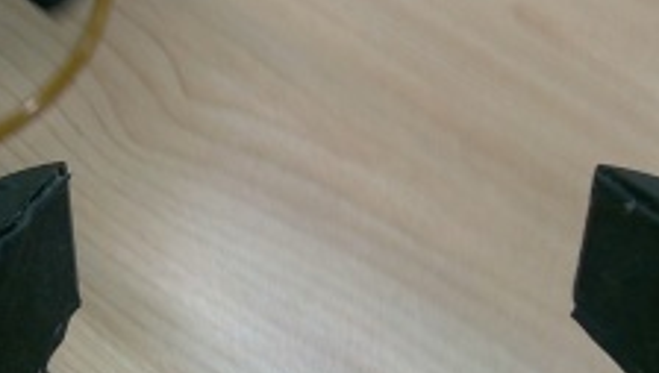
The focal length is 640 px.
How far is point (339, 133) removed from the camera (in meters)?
0.23

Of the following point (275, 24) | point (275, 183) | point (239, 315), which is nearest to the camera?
point (239, 315)

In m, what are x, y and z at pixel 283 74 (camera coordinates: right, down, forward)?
(-0.017, -0.041, 0.233)

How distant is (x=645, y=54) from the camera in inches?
9.97

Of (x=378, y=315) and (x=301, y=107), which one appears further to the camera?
(x=301, y=107)

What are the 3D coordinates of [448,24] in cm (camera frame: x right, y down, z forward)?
(4.6, -6.3, 25.1)

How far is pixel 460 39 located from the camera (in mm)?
248

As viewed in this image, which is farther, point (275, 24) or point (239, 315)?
point (275, 24)

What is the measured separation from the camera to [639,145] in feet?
0.77

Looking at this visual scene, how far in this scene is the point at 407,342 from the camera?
19.6 centimetres

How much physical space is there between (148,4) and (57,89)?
5.1 cm

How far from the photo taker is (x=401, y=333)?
19.7 cm

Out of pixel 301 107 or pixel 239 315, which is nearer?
pixel 239 315

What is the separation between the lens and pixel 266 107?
227 millimetres

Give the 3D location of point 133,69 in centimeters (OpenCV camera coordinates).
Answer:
(-7.2, -4.3, 22.9)

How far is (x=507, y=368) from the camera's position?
19.5 centimetres

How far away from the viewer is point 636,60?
0.25 meters

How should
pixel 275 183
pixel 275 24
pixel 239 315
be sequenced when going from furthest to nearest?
pixel 275 24 > pixel 275 183 > pixel 239 315

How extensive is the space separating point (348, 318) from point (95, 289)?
0.08 meters

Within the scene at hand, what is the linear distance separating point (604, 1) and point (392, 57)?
9.3 cm

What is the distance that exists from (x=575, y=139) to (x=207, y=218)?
13.1 cm

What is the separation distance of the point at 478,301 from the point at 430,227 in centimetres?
2.7

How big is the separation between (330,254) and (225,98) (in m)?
0.07
